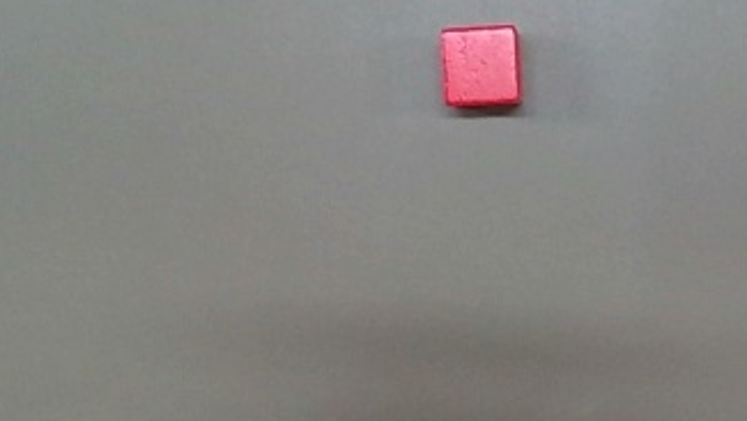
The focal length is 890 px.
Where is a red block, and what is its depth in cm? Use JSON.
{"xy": [479, 56], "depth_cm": 56.9}
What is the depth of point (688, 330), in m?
0.63
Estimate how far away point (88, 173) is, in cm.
64.2
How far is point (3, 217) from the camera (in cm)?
65.0
